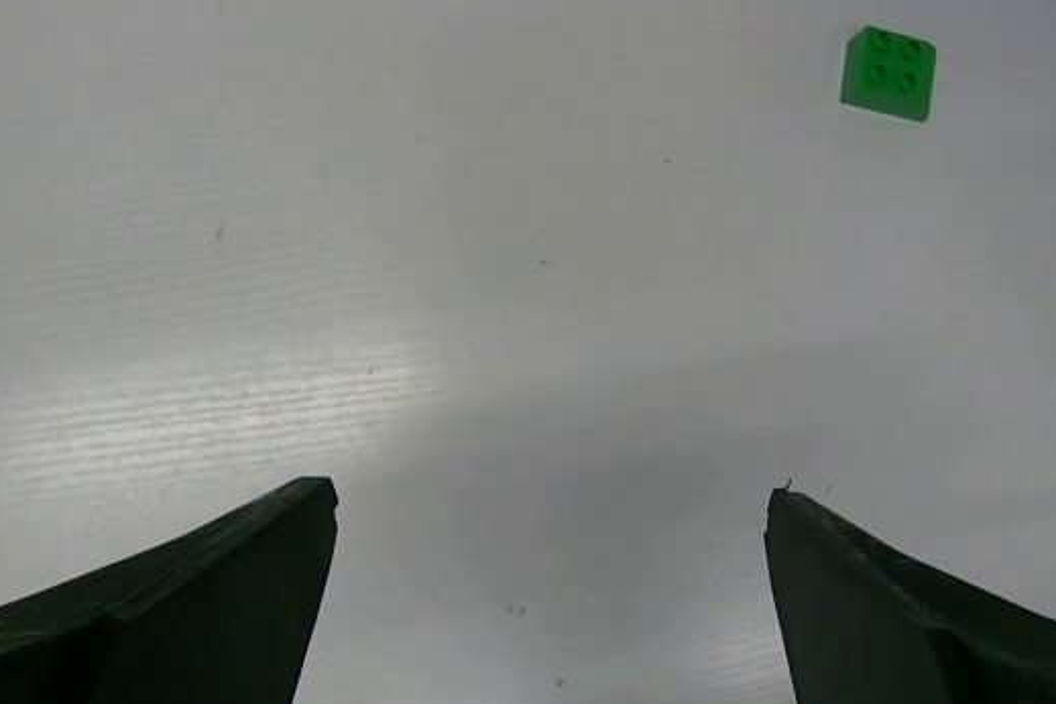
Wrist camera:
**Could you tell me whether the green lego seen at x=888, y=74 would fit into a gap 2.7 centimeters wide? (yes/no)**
No

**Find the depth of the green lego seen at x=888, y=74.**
38.2 centimeters

